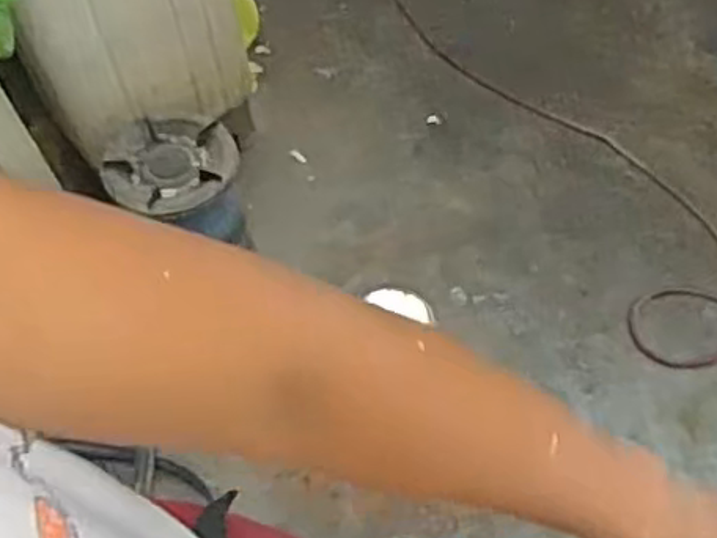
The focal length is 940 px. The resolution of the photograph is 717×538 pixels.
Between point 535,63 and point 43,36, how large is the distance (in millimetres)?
1103

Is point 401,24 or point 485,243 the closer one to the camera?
point 485,243

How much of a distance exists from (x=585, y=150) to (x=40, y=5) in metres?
1.105

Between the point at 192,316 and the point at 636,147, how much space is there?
5.921ft

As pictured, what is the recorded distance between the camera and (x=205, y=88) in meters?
1.821

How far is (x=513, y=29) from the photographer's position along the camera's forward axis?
2.214m

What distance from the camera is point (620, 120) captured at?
203.7cm

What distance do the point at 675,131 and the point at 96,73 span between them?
3.995 feet

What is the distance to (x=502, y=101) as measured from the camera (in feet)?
6.869

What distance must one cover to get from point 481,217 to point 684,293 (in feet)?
1.444

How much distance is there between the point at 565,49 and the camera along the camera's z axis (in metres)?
2.154

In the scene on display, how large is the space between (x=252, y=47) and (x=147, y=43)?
602 millimetres

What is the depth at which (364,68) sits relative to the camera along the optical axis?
2178 millimetres

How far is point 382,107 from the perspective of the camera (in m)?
2.099

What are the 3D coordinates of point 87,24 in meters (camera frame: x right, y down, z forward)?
(-0.415, -0.380, 1.519)

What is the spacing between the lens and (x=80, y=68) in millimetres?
1549

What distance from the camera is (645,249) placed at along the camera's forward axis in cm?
186.5

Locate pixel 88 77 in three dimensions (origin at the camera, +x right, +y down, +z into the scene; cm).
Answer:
(-42.4, -30.5, 156.0)

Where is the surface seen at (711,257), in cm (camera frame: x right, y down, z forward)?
(73.2, -2.5, 186.7)
